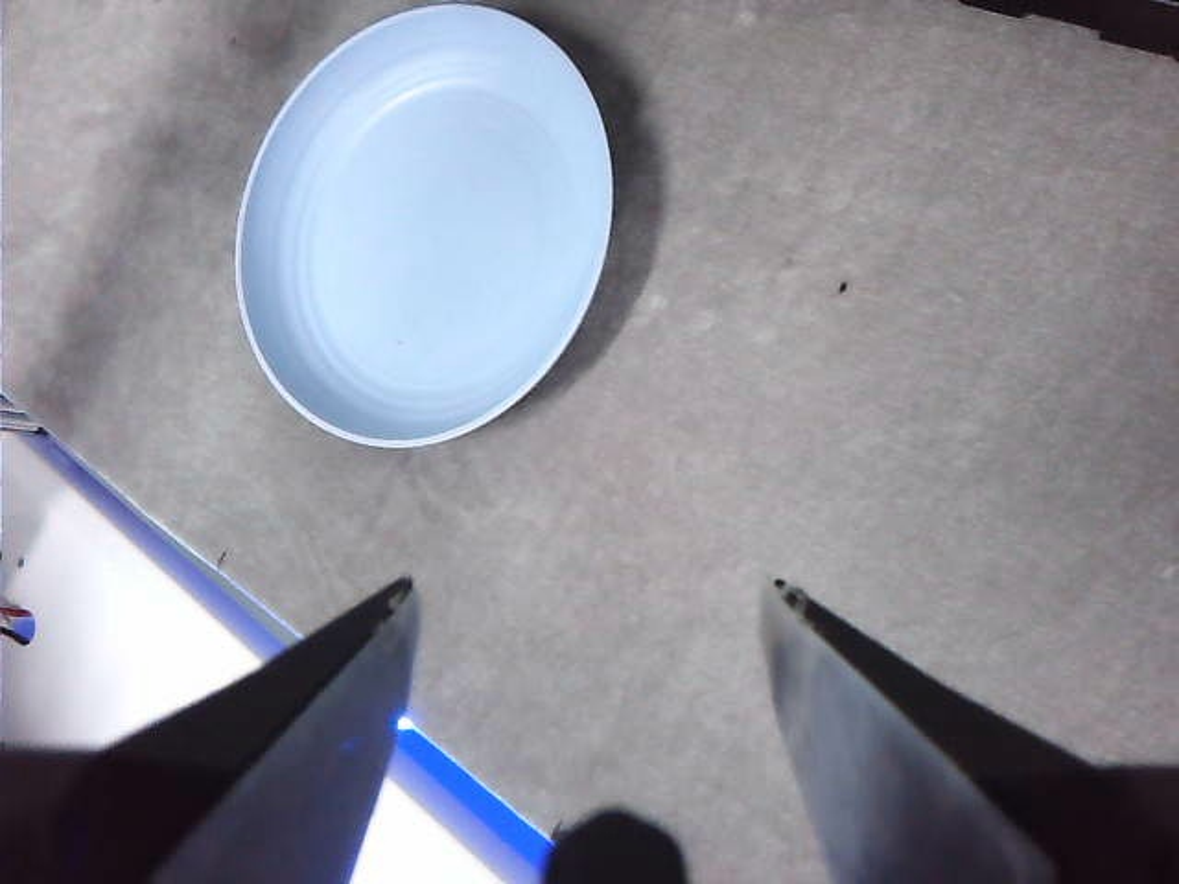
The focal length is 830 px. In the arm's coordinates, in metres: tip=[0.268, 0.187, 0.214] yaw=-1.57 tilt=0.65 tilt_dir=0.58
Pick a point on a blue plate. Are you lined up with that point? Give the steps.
Blue plate: pixel (428, 221)
Spot straight below the gripper: (799, 586)
Error right in the picture ≈ -0.168 m
Error up in the picture ≈ 0.168 m
Picture right, in the arm's axes = (cos(yaw), sin(yaw)) = (cos(-1.57), sin(-1.57)) = (0.001, -1.000)
Picture up, in the arm's axes = (-sin(yaw), cos(yaw)) = (1.000, 0.001)
Move = error right * picture right + error up * picture up = -0.168 * (0.001, -1.000) + 0.168 * (1.000, 0.001) = (0.168, 0.168) m
New position = tip + move = (0.268, 0.187) + (0.168, 0.168) = (0.436, 0.355) m
Length of the move = sqrt(0.168^2 + 0.168^2) = 0.238 m
Lined up (within 0.02 m)? 0.238 >= 0.02, so no
